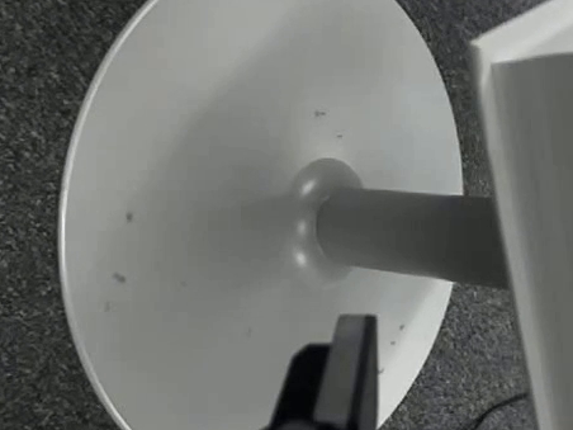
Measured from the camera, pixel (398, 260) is 1.031m away.
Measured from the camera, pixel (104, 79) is 0.944m away.
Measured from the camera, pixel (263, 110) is 1.074m away.
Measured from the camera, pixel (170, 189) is 0.996m away.
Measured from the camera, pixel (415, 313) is 1.318m away.
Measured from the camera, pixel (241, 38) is 1.048m away.
